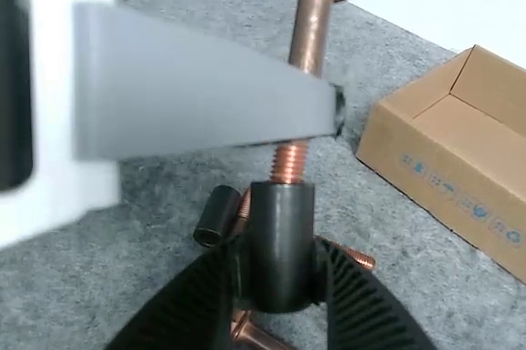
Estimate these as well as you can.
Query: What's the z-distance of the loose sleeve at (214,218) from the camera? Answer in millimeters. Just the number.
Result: 228
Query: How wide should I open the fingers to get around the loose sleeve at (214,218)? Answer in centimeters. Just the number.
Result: 1.9
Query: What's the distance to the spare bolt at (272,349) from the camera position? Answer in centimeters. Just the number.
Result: 18.8
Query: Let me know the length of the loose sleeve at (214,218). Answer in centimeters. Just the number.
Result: 3.8
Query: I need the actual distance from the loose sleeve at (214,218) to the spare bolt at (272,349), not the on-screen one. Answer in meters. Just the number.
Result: 0.076
